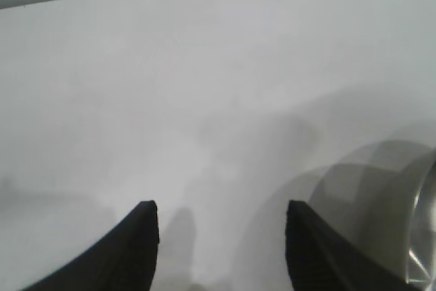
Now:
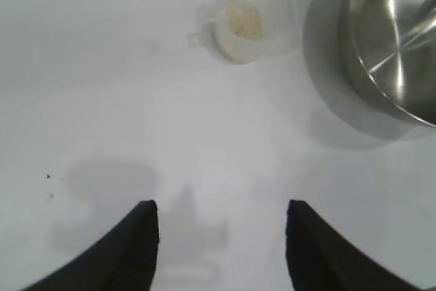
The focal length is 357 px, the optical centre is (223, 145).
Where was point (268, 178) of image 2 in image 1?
out of view
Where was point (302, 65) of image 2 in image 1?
out of view
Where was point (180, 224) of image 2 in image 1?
out of view
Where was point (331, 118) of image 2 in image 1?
out of view
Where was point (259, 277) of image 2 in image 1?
out of view
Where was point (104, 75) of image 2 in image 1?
out of view
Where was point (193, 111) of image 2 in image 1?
out of view
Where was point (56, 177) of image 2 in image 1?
out of view
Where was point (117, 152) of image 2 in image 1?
out of view
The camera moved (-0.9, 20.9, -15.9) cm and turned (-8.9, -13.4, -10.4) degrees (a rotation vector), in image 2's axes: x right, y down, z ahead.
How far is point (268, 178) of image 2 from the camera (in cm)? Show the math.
Match in image 1: out of view, so can't triangulate
Depth ≈ 38.1 cm
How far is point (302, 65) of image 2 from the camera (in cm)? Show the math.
Match in image 1: out of view, so can't triangulate
Depth ≈ 39.9 cm
